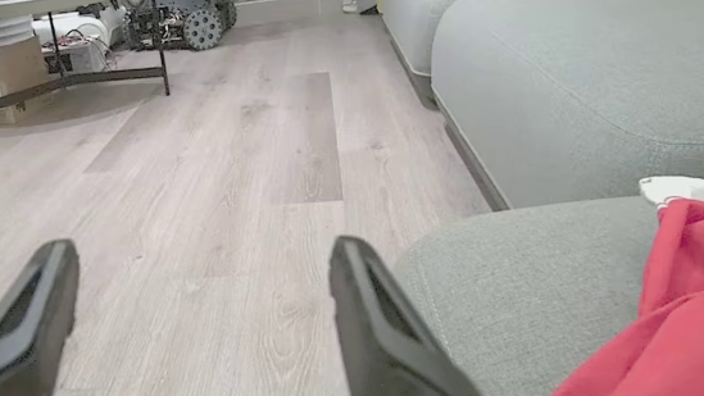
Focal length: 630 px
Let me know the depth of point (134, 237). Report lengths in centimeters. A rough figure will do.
133 cm
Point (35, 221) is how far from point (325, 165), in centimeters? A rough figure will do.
72 cm
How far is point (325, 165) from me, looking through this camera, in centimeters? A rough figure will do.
162 cm
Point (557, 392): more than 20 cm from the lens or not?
Yes
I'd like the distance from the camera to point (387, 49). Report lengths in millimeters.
2717 mm
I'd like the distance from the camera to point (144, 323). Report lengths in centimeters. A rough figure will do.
105 cm
